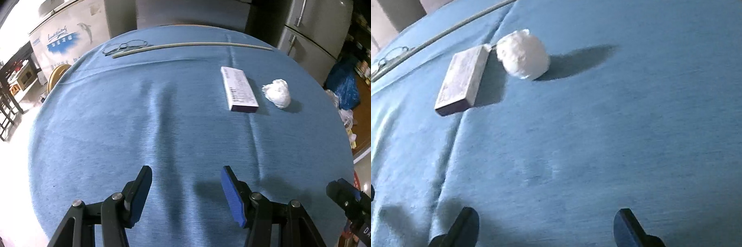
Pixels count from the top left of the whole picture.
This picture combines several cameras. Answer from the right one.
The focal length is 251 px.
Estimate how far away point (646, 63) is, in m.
0.225
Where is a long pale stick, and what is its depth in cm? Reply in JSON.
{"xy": [505, 2], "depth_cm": 43.0}
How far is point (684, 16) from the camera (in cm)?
25.9
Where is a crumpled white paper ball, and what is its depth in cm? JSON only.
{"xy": [524, 54], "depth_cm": 23.4}
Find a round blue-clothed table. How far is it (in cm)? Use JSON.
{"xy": [662, 111], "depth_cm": 18.8}
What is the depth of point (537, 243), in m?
0.157
